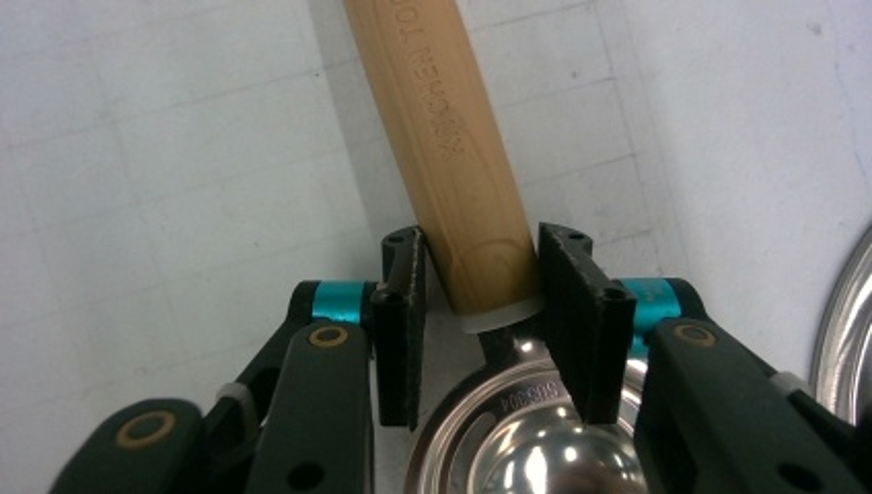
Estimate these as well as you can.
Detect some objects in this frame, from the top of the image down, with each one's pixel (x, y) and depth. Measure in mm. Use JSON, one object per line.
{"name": "stainless steel bowl", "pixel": [842, 363], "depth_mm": 113}
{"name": "stainless steel bowl", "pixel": [515, 429], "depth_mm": 107}

